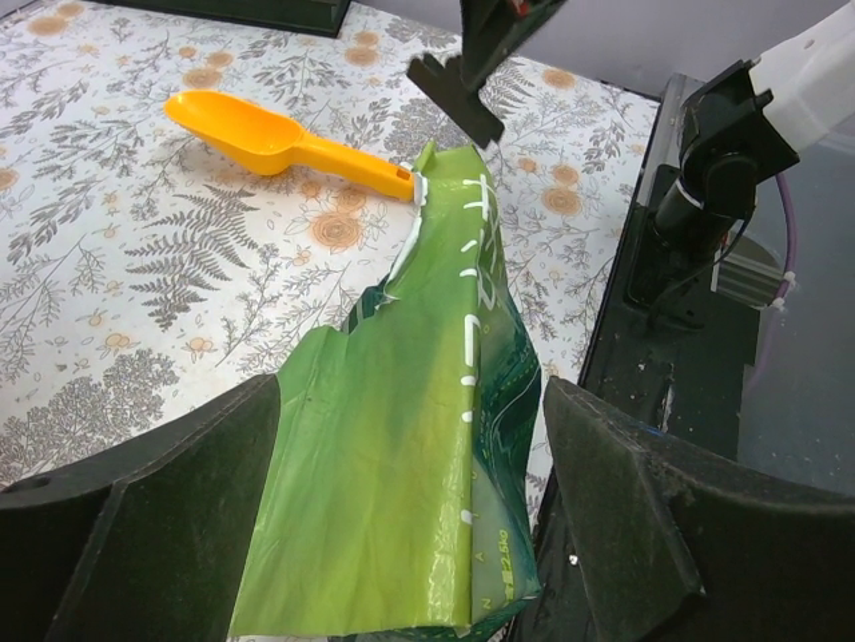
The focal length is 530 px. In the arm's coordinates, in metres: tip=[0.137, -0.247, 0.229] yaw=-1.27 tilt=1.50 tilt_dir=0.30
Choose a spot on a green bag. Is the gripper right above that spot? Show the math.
Green bag: pixel (393, 520)
Where the gripper would land: (404, 424)
Gap right in the image: about -0.003 m
Gap up in the image: about -0.029 m
Image right, in the arm's axes = (cos(yaw), sin(yaw)) = (cos(-1.27), sin(-1.27)) = (0.296, -0.955)
Image up, in the arm's axes = (-sin(yaw), cos(yaw)) = (0.955, 0.296)
Move = gap right * image right + gap up * image up = -0.003 * (0.296, -0.955) + (-0.029) * (0.955, 0.296) = (-0.029, -0.006) m
Goal = tip + move = (0.137, -0.247) + (-0.029, -0.006) = (0.108, -0.253) m
Length of the move = sqrt((-0.029)^2 + (-0.006)^2) = 0.030 m
Lined up (within 0.02 m)? 0.030 >= 0.02, so no
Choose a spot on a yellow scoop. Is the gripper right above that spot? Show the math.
Yellow scoop: pixel (259, 139)
Where the gripper would land: (404, 424)
Gap right in the image: about -0.123 m
Gap up in the image: about 0.325 m
Image right, in the arm's axes = (cos(yaw), sin(yaw)) = (cos(-1.27), sin(-1.27)) = (0.296, -0.955)
Image up, in the arm's axes = (-sin(yaw), cos(yaw)) = (0.955, 0.296)
Move = gap right * image right + gap up * image up = -0.123 * (0.296, -0.955) + 0.325 * (0.955, 0.296) = (0.274, 0.214) m
Goal = tip + move = (0.137, -0.247) + (0.274, 0.214) = (0.411, -0.033) m
Length of the move = sqrt(0.274^2 + 0.214^2) = 0.348 m
Lined up (within 0.02 m)? 0.348 >= 0.02, so no
